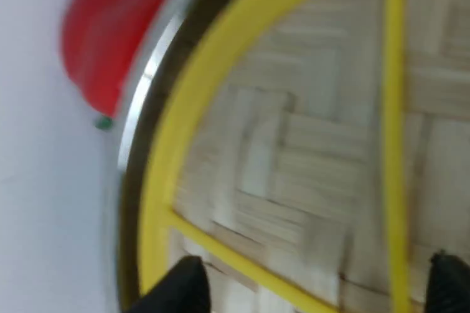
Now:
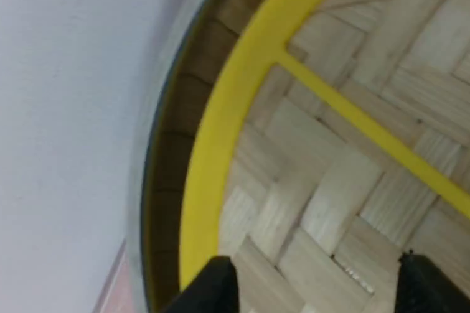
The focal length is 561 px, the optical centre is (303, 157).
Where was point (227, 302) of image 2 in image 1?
on the gripper
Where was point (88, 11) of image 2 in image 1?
[33, 194]
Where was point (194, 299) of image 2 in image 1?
on the gripper
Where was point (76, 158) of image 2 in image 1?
out of view
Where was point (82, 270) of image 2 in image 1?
out of view
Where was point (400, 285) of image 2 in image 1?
on the gripper
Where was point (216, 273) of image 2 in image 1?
on the gripper
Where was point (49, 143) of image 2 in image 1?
out of view
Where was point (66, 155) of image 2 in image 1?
out of view
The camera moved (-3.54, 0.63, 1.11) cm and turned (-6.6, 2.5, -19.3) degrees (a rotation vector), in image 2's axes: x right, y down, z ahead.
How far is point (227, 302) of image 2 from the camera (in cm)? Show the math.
In image 1: it moves with the camera, so can't triangulate
Estimated depth ≈ 10.3 cm
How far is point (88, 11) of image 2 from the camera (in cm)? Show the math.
In image 1: (33, 194)
Lens distortion: small
With the camera's turn undone = (33, 194) rotated by (6.6, -2.5, 19.3) degrees = (14, 32)
Parallax in x = 14 - 88 = -74 px
Pixels from centre = 14 - 303 = -289 px
Depth = (focal length × move right - pixels from centre × move ahead) / parallax = (561 × (-3.54) - (-289) × 1.11) / (-74) = (-1985.94 - (-320.79)) / (-74) = -1665.15 / (-74) = 22.5 cm
